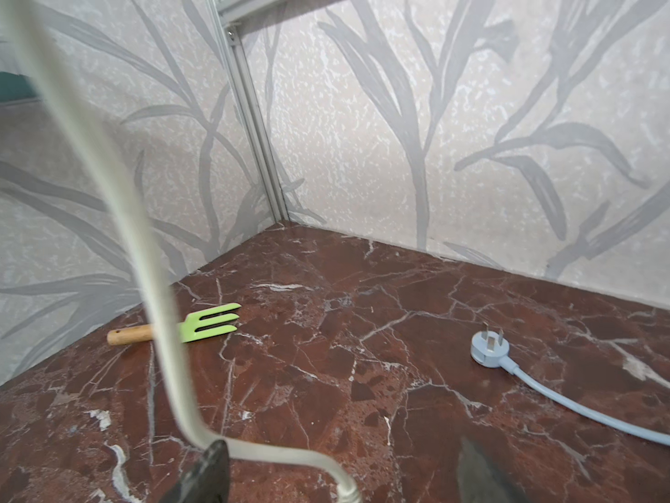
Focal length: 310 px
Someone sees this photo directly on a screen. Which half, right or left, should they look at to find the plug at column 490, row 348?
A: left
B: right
B: right
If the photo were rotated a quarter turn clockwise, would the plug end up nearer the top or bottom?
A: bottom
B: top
A: bottom
